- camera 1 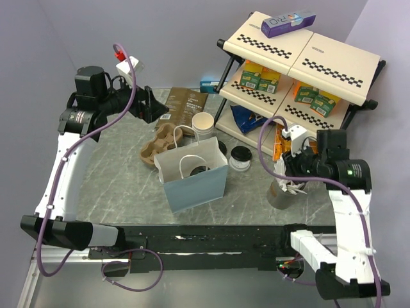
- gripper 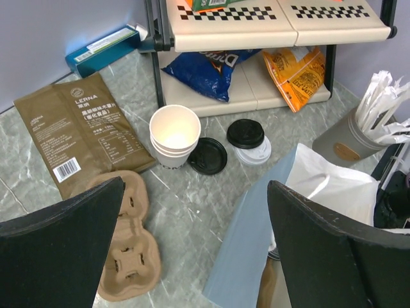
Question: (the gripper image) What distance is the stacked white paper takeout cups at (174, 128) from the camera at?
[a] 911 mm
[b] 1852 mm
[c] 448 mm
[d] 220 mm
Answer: [c]

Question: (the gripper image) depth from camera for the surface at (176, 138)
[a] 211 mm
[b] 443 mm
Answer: [b]

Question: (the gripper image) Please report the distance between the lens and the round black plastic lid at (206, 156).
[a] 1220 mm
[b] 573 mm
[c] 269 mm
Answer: [b]

